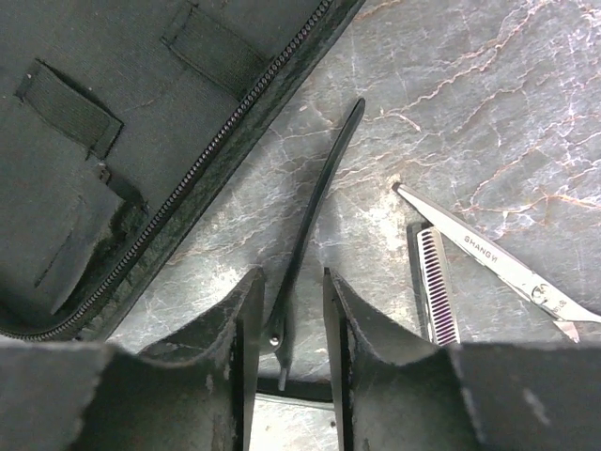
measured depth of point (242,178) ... 14.5 centimetres
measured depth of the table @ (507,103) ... 13.7 centimetres
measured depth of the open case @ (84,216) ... 13.2 centimetres
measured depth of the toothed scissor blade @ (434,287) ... 15.2 centimetres
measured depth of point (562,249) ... 14.8 centimetres
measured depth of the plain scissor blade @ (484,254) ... 14.8 centimetres
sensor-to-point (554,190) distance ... 14.3 centimetres
